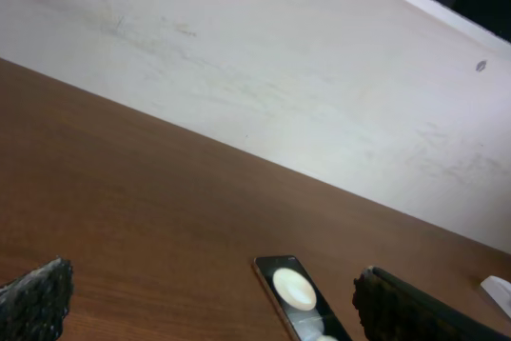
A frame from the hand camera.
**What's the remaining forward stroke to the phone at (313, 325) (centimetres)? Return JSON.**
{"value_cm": 15}

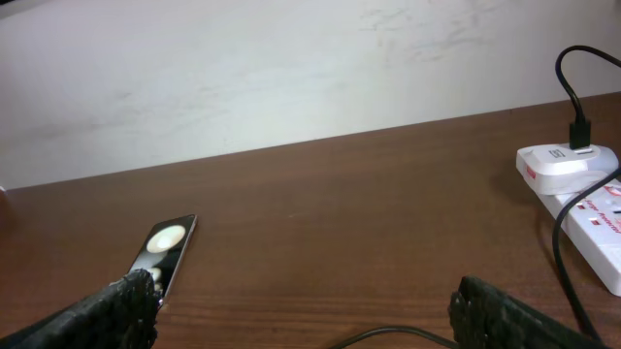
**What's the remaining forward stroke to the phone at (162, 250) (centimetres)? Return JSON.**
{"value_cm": 27}

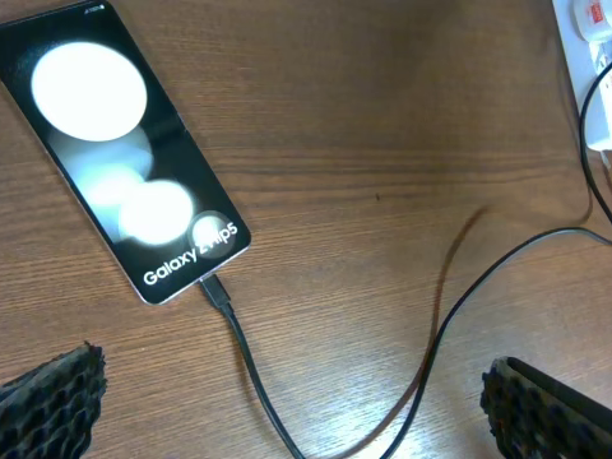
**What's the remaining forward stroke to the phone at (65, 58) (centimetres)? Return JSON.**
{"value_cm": 17}

